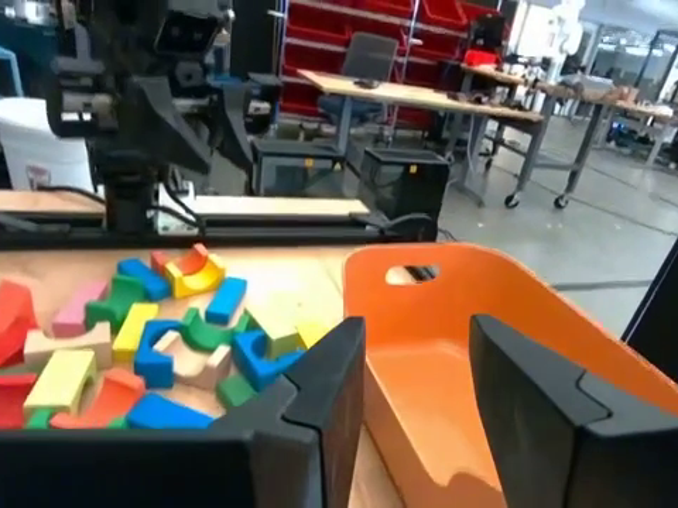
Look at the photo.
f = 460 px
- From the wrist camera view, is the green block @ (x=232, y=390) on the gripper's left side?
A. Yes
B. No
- A
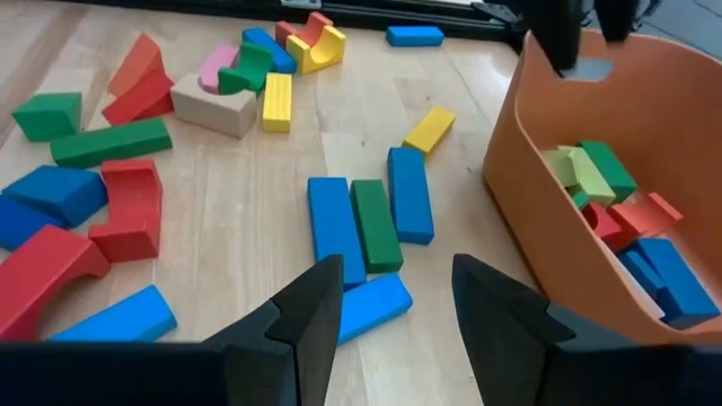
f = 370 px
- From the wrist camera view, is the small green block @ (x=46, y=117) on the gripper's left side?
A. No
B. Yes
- B
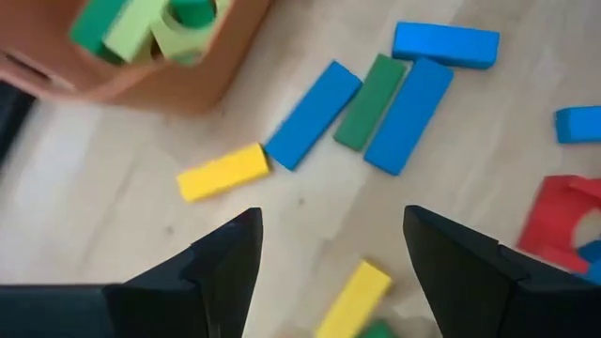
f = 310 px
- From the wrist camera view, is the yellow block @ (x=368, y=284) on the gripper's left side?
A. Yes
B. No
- B
